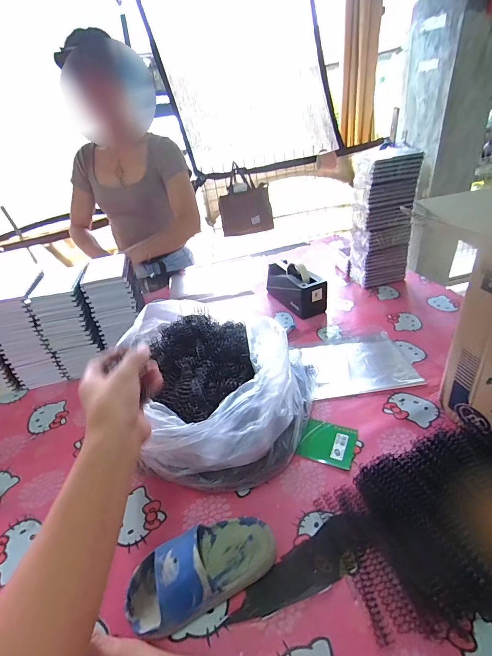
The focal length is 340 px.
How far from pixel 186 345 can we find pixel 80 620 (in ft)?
1.262

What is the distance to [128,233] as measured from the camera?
1215 millimetres

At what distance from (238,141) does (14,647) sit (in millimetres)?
1883

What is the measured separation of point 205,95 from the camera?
1642 mm

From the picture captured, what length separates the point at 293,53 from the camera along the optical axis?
1.674m

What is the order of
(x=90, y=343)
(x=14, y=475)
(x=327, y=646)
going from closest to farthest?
(x=327, y=646)
(x=14, y=475)
(x=90, y=343)

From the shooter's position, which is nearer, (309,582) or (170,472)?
(309,582)

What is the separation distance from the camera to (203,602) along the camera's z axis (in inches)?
14.38

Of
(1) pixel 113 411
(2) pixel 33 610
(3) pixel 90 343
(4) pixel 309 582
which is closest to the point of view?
(2) pixel 33 610

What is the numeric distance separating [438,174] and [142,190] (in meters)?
1.750

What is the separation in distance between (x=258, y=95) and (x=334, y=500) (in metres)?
1.870

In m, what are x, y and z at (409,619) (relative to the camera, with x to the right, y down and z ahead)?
(0.171, 0.306, 0.353)

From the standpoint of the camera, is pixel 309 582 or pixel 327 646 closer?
pixel 327 646

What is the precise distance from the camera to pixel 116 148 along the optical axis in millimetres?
1103

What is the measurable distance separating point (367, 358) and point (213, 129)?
1494 mm

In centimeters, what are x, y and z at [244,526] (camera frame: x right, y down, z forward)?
(-0.2, 26.0, 44.1)

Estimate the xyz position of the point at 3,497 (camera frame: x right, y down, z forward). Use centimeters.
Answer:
(-38.5, 26.9, 53.4)

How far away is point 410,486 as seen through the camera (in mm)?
427

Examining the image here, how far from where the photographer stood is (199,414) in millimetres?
451

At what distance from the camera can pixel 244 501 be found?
48.4 centimetres

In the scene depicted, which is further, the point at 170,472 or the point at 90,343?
the point at 90,343

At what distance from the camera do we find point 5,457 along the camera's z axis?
594mm

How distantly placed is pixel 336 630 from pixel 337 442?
241mm
